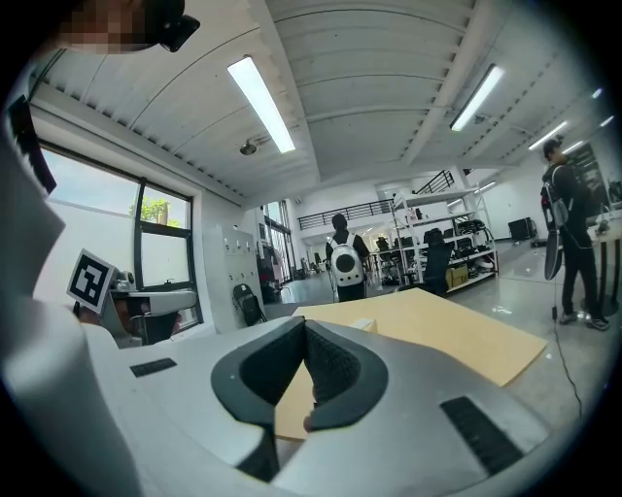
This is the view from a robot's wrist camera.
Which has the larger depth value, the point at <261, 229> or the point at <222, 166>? The point at <261, 229> is further away.
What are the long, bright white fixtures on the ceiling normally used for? They are normally used to light up the room.
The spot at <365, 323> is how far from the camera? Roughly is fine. It's roughly 0.5 meters from the lens.
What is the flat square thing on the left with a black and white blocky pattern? It is a printed visual marker, like those used for tracking by cameras.
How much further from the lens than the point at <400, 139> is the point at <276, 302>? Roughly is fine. Just about 1.2 meters.
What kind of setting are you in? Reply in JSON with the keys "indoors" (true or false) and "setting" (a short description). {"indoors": true, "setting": "large workshop or lab-like room"}
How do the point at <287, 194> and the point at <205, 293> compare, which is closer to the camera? The point at <205, 293> sits closer.
